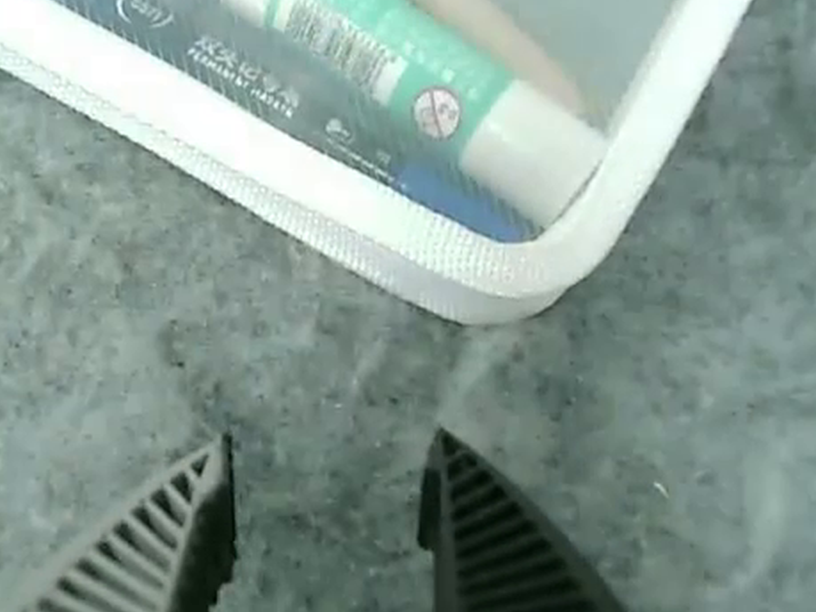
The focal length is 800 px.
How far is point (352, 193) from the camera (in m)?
0.151
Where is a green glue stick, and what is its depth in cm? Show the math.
Pixel: (511, 137)
Edges: (377, 100), (433, 20)
Size in the image = √((433 − 377)² + (100 − 20)²) = 98 px
True size ≈ 1.9 cm
Depth = focal length × true size ÷ size in the image = 800 × 1.9 ÷ 98 = 15.5 cm
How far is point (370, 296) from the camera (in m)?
0.159
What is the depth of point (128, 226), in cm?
16.2
